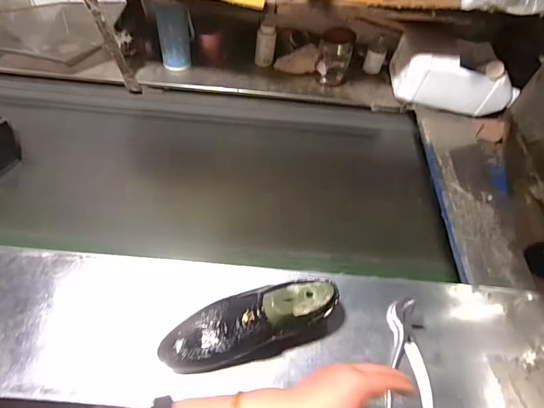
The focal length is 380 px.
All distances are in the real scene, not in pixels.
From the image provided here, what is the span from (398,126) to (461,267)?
0.39 m

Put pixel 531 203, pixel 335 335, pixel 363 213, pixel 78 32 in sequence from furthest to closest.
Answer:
pixel 78 32
pixel 531 203
pixel 363 213
pixel 335 335

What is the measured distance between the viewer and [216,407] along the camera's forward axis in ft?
1.20

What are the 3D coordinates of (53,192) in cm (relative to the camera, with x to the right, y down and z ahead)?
(-45.6, -2.4, 78.5)

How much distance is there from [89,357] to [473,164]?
0.87 metres

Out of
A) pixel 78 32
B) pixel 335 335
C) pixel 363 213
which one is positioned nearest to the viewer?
pixel 335 335

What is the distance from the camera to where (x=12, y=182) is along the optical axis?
76.6 cm

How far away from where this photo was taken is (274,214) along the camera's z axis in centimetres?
85.8

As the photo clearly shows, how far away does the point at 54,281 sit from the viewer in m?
0.60

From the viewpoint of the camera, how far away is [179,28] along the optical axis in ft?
2.91

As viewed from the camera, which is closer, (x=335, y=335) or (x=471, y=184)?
(x=335, y=335)

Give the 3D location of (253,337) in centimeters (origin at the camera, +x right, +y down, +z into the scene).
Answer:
(-2.6, 18.6, 52.8)

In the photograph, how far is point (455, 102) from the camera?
0.94 meters

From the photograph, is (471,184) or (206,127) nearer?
(471,184)

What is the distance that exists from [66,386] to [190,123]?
615 millimetres

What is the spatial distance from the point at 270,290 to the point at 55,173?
557 mm

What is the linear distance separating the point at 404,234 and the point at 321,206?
0.18 m

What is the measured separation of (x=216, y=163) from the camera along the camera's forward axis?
897 millimetres

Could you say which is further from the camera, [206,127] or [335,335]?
[206,127]

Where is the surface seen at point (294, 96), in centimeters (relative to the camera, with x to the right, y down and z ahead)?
(5.6, -27.3, 96.5)

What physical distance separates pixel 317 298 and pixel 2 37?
3.176ft

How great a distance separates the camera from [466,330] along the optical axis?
62.9 centimetres

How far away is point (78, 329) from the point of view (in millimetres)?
575
